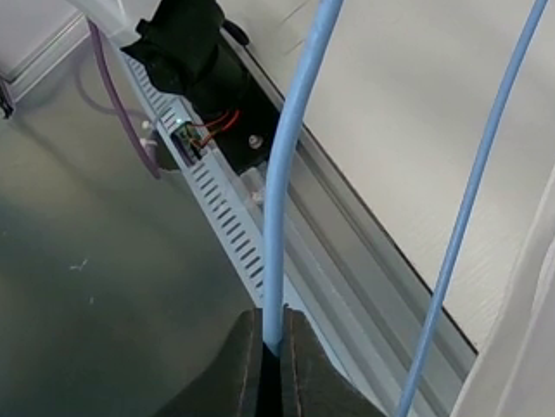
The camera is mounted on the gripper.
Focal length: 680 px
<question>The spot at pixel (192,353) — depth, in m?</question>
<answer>About 0.61 metres from the camera.</answer>
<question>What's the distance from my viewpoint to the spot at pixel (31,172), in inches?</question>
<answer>33 inches.</answer>
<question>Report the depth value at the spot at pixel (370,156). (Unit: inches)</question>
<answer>That's 24 inches.</answer>
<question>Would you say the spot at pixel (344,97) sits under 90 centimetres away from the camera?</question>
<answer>yes</answer>
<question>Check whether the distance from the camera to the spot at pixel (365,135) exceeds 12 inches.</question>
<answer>yes</answer>
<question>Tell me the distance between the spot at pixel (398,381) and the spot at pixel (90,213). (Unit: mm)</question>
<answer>roughly 405 millimetres</answer>
